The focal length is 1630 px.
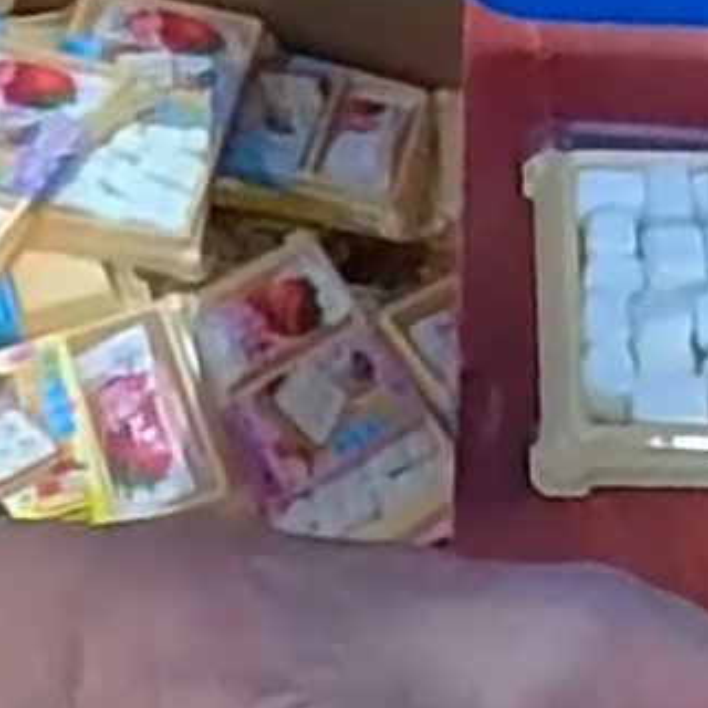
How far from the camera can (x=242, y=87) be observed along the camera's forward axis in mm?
625

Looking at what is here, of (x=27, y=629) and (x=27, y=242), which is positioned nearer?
(x=27, y=629)

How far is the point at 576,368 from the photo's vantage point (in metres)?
0.323

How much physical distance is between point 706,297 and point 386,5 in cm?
33.6

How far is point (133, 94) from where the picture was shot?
586mm

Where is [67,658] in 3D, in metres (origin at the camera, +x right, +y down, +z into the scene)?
(-0.034, 0.037, 0.201)

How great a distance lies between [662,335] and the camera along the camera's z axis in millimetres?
321

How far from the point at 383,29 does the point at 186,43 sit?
76 mm

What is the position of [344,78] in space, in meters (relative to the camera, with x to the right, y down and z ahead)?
(-0.004, -0.109, 0.650)

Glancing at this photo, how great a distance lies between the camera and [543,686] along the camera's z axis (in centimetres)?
19.7

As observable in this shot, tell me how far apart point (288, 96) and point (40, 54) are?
93 mm

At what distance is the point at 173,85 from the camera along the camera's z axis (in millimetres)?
609

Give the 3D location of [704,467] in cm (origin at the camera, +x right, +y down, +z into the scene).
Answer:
(6.8, 2.2, 31.4)

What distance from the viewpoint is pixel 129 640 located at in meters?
0.197

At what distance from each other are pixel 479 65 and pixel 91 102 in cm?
23.0

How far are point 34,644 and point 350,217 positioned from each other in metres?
0.421

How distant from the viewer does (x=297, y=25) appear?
0.646 metres

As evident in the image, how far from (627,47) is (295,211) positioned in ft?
0.867

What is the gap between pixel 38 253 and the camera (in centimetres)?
56.5
